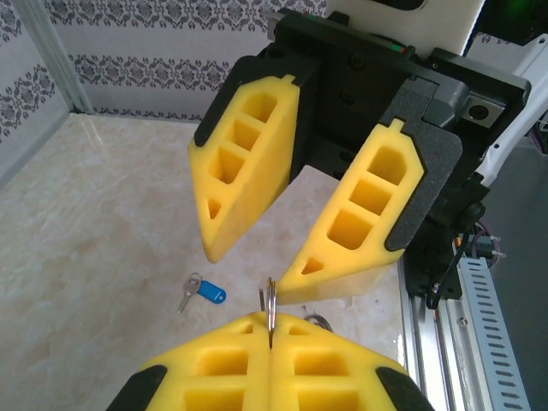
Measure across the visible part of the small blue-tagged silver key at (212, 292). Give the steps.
True size: about 3.9 cm
Opposite edges: (200, 286), (224, 299)
Size in the image = sqrt((224 - 200)^2 + (299 - 286)^2) = 27 px
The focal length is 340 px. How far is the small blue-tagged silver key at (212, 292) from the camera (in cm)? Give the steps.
Distance = focal length * true size / size in the image = 340 * 3.9 / 27 = 49.1 cm
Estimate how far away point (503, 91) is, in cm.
11.1
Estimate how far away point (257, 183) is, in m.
0.118
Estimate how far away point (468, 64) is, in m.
0.114
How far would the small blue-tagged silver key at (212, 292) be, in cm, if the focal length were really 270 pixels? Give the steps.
Distance = focal length * true size / size in the image = 270 * 3.9 / 27 = 39.0 cm
